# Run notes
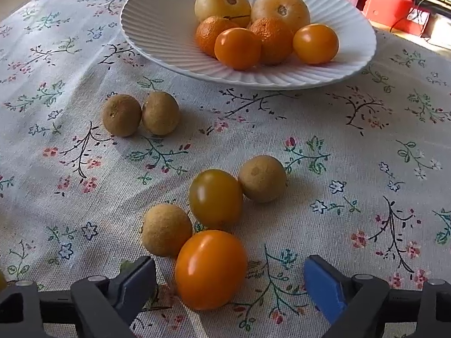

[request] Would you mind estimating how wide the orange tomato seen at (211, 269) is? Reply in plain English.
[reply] 3.2 centimetres
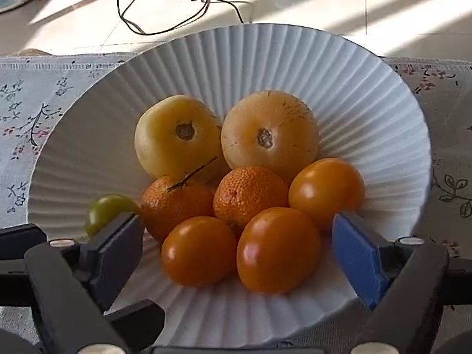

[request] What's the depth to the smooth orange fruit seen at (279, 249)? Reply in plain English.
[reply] Depth: 17.0 centimetres.
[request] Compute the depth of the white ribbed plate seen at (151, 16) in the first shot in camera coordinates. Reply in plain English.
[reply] Somewhere near 24.3 centimetres.
